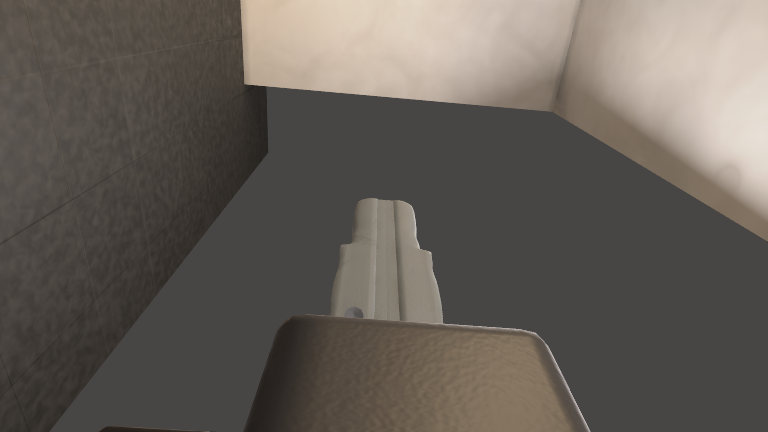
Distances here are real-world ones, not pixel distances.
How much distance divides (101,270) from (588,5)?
3.513 m

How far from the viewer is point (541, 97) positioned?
3.657 metres

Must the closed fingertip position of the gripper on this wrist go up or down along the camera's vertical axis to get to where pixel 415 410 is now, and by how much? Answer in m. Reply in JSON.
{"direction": "down", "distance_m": 0.016}

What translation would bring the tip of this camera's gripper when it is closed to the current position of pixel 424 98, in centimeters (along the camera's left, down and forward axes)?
(-34.1, -98.9, 348.6)

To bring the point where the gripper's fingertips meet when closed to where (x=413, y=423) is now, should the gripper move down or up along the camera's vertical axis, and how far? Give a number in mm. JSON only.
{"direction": "down", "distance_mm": 17}

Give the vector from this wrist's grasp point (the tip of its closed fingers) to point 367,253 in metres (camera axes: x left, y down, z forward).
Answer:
(0.005, 0.010, -0.043)

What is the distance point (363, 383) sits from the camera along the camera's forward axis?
41mm

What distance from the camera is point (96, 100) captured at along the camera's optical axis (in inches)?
66.72

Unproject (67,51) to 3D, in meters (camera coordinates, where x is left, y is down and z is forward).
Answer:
(1.103, -0.573, 1.516)

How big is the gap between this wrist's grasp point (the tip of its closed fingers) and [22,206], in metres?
1.655

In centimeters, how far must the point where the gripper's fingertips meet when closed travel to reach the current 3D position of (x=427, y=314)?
7.0

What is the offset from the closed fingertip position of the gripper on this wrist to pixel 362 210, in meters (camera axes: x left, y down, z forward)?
(0.007, -0.003, -0.015)

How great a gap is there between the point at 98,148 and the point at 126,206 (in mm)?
327

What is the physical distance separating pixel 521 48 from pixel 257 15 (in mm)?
2099

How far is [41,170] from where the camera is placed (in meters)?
1.438

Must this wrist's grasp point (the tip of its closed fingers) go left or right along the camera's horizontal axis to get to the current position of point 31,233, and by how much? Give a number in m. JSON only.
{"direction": "left", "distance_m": 1.147}

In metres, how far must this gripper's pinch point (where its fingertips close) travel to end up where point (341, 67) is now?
3.602

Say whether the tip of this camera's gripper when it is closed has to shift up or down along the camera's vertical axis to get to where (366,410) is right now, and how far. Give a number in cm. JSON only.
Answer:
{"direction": "down", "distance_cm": 1.6}

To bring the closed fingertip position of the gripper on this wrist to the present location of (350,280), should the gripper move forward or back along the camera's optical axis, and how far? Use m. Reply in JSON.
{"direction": "back", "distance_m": 0.056}

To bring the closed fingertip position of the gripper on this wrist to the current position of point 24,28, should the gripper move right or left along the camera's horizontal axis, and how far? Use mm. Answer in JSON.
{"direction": "left", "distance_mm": 1095}
